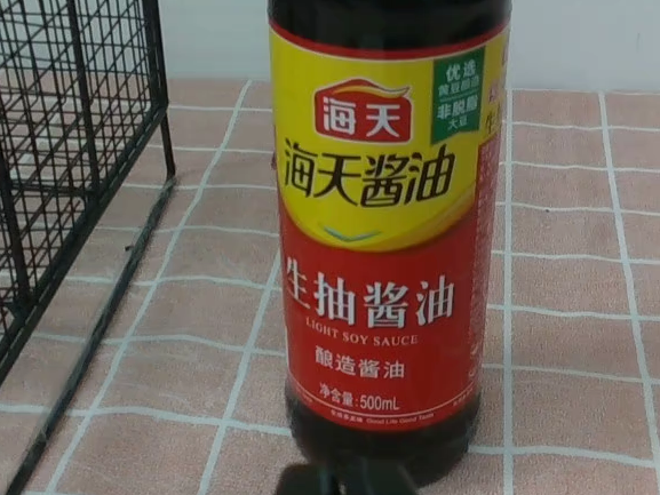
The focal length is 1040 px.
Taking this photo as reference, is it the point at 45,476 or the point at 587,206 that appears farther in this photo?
the point at 587,206

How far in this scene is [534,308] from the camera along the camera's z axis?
43.1cm

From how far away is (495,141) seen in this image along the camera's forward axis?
0.922 ft

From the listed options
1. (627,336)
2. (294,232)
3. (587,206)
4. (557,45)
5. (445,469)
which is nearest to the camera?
(294,232)

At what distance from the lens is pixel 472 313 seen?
0.31 metres

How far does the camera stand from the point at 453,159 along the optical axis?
267mm

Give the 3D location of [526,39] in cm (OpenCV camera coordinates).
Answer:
(11.3, -11.9, 60.0)

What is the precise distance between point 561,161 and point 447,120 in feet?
0.95

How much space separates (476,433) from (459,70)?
0.16m

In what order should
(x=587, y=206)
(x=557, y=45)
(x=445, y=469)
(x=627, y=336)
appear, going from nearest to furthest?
(x=445, y=469) → (x=627, y=336) → (x=587, y=206) → (x=557, y=45)

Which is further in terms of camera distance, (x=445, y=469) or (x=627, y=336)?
(x=627, y=336)

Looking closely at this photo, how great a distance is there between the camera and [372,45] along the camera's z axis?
0.25 m

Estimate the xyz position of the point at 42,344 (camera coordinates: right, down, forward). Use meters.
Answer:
(-0.116, 0.039, 0.415)

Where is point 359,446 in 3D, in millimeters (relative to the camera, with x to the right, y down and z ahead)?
(9, 62, 323)

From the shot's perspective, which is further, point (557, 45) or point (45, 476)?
point (557, 45)

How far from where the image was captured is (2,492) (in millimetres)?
349

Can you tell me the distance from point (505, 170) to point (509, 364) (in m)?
0.15

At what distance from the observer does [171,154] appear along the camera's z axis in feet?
1.74

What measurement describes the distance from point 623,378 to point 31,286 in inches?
8.73

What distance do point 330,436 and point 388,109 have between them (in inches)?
4.70

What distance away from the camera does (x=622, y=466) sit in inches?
14.00

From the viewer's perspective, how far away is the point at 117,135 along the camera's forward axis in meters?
0.50

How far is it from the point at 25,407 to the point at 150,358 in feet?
0.17
